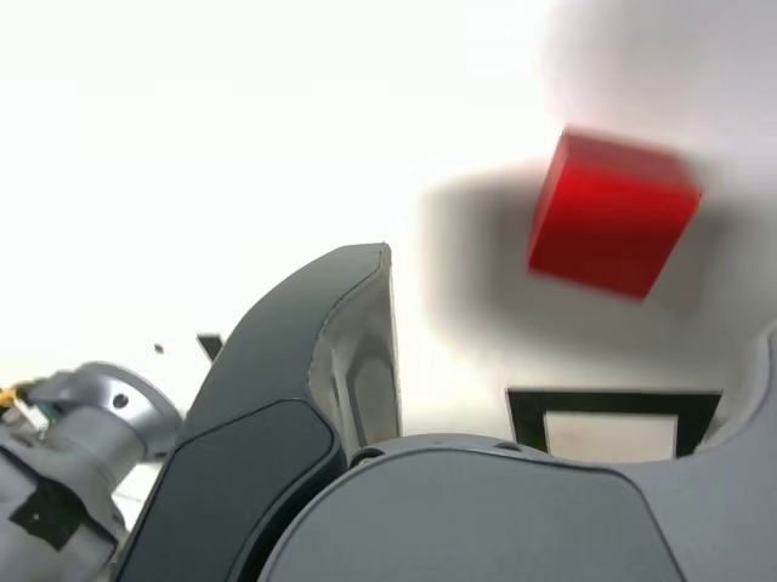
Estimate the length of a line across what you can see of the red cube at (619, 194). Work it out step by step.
True span ≈ 5.0 cm
Endpoints: (596, 285), (633, 146)
Apparent span = √((633 − 596)² + (285 − 146)²) = 144 px
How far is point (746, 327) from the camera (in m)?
0.19
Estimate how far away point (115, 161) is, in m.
0.24
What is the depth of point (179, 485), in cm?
6.5
